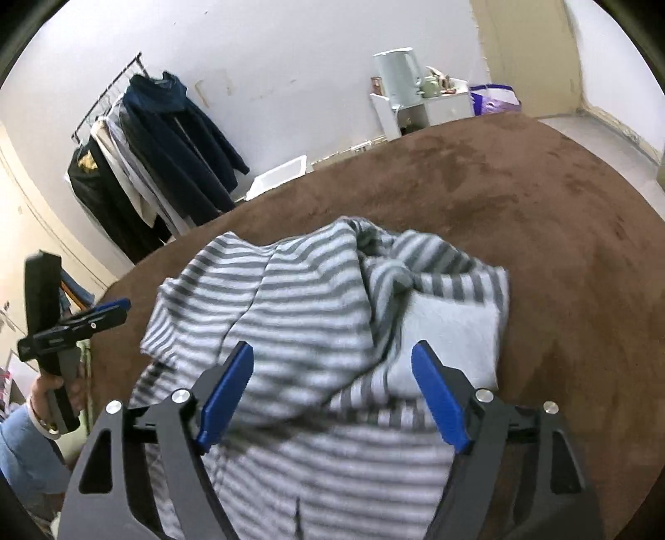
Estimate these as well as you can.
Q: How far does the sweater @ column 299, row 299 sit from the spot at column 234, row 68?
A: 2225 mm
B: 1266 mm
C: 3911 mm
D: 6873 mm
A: B: 1266 mm
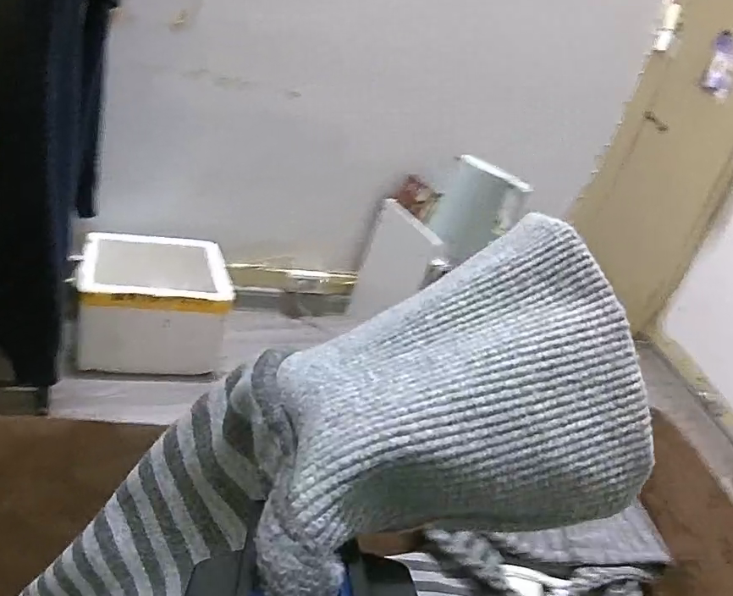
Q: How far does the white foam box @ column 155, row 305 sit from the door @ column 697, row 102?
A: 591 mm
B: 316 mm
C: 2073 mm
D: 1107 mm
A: C: 2073 mm
